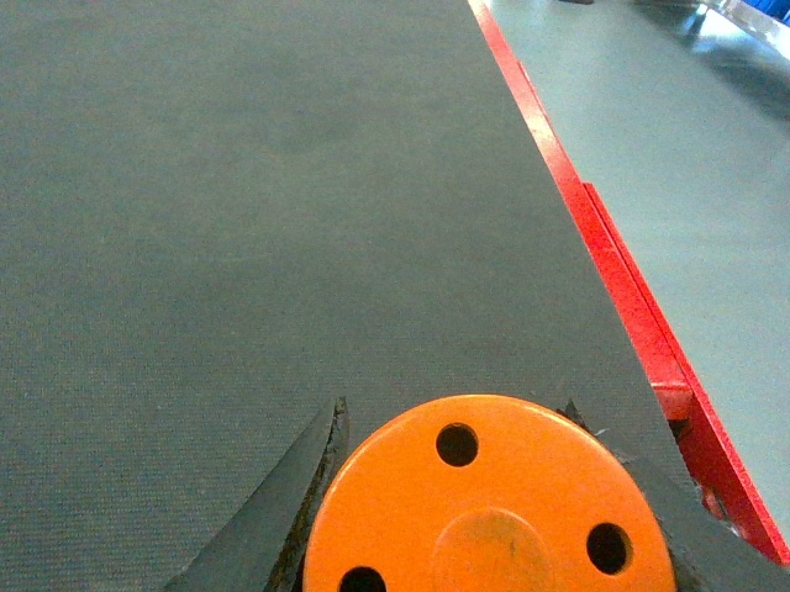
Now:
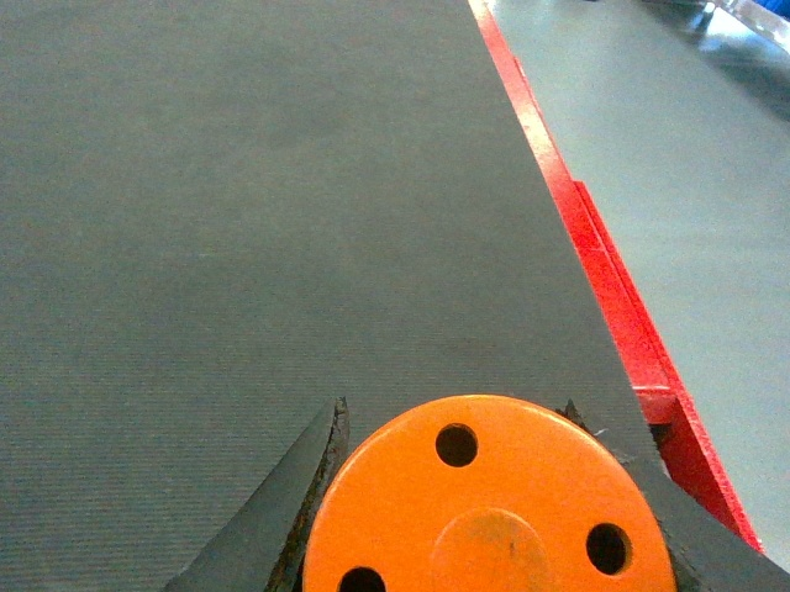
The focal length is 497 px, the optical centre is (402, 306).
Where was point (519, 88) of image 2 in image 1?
[525, 92]
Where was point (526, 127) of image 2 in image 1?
[534, 131]
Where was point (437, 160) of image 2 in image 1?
[448, 164]
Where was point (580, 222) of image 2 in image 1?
[591, 223]
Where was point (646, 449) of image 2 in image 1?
[664, 445]
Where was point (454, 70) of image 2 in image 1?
[461, 75]
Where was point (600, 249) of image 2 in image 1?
[612, 250]
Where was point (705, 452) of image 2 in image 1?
[724, 446]
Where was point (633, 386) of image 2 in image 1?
[651, 383]
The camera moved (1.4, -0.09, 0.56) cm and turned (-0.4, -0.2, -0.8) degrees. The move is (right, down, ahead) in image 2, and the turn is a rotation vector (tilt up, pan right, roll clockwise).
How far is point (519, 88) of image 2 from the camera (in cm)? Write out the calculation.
Match in image 1: (525, 92)
Lens distortion: small
With the camera's turn undone = (525, 92) rotated by (0.4, 0.2, 0.8) degrees = (530, 89)
Parallax in x = 530 - 519 = 11 px
Pixels from centre = 530 - 402 = 128 px
Depth = (focal length * move right - pixels from centre * move ahead) / parallax = (497 * 1.4 - 128 * 0.56) / 11 = (695.8 - 71.68) / 11 = 624.12 / 11 = 56.7 cm
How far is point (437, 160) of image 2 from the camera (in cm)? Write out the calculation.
Match in image 1: (448, 164)
Lens distortion: small
With the camera's turn undone = (448, 164) rotated by (0.4, 0.2, 0.8) degrees = (452, 161)
Parallax in x = 452 - 437 = 15 px
Pixels from centre = 452 - 402 = 50 px
Depth = (focal length * move right - pixels from centre * move ahead) / parallax = (497 * 1.4 - 50 * 0.56) / 15 = (695.8 - 28) / 15 = 667.8 / 15 = 44.5 cm
